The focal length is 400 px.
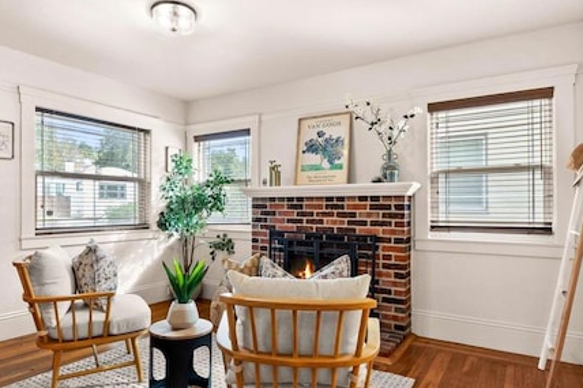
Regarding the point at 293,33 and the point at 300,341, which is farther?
the point at 293,33

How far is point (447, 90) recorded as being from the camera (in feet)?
11.5

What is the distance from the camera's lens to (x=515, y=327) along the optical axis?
10.4 feet

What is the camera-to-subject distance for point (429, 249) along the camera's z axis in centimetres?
353

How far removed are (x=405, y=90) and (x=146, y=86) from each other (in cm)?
283

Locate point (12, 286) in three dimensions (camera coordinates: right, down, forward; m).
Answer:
(-2.45, 0.81, 3.36)

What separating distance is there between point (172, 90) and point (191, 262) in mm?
2083

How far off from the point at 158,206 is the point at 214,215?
688 millimetres

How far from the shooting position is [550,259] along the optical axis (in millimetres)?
3096

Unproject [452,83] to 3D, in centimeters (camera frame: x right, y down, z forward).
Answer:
(136, -93, 350)

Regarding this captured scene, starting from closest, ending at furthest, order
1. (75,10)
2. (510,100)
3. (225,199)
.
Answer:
(75,10), (510,100), (225,199)

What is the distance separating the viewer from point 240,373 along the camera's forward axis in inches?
60.1

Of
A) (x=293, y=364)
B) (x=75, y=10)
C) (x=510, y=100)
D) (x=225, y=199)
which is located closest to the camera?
(x=293, y=364)

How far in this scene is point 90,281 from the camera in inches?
96.6

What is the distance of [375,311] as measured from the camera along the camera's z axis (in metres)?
3.52

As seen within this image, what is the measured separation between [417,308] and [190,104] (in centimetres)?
364

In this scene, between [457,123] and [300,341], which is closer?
[300,341]

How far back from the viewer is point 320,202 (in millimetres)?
3789

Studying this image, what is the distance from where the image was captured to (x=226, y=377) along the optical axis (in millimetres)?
1649

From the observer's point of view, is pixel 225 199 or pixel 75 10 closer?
pixel 75 10

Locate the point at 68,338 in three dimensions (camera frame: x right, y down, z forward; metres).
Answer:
(-1.33, 0.86, 2.28)

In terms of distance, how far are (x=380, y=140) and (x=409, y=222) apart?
0.83 m

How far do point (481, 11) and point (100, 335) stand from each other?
3.34 meters
